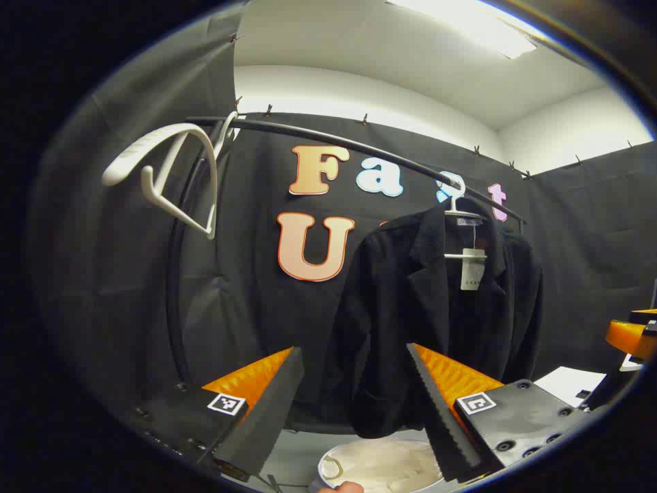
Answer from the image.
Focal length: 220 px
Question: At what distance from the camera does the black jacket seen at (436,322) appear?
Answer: Somewhere near 326 millimetres.

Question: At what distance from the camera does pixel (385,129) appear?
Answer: Somewhere near 1057 millimetres.

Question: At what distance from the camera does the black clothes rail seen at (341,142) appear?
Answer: Somewhere near 318 millimetres.

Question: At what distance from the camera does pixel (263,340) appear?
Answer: Somewhere near 916 millimetres.

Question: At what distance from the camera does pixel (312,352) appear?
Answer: Somewhere near 885 millimetres.

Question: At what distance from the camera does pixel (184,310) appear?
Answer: Somewhere near 663 millimetres.

